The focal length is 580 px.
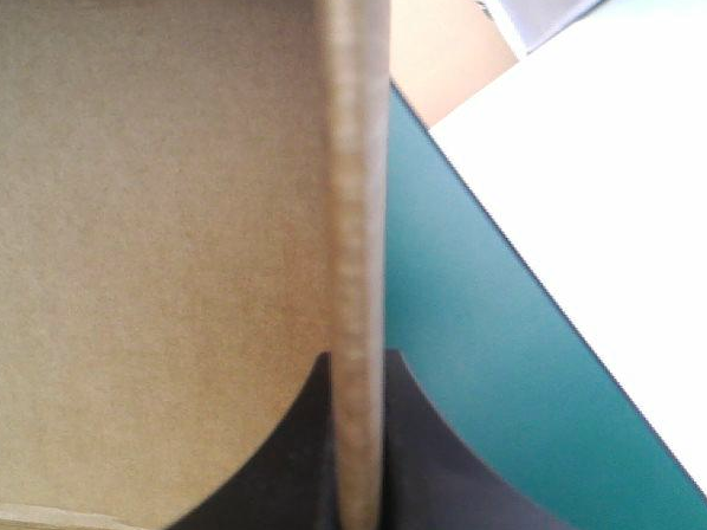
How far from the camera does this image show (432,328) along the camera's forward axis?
0.27m

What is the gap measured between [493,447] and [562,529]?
0.714 ft

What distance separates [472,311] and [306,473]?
19.8 cm

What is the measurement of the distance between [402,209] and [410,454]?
0.617 ft

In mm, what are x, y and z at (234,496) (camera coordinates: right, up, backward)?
(-14, -28, -72)

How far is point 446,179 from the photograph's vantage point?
10.28 inches

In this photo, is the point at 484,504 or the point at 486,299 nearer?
the point at 484,504

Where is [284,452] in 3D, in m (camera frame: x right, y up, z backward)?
(-0.010, -0.026, -0.083)

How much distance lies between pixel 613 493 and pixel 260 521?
0.26 meters

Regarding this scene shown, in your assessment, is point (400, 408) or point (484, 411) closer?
point (400, 408)

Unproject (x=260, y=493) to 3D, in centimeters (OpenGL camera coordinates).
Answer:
(-1.1, -2.8, -7.2)

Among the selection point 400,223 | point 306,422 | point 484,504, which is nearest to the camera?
point 484,504

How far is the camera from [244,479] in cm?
7.6

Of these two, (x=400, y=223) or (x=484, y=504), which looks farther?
(x=400, y=223)

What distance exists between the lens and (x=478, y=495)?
2.83 inches

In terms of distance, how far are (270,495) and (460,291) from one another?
0.665 feet

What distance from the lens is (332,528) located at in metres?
0.06

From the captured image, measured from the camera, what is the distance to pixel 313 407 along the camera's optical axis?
0.314 ft

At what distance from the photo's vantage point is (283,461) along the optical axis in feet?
0.26

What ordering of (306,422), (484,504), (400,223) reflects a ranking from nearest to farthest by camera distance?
(484,504) < (306,422) < (400,223)

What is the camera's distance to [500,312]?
26.7 centimetres

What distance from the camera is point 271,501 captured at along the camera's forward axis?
71 mm
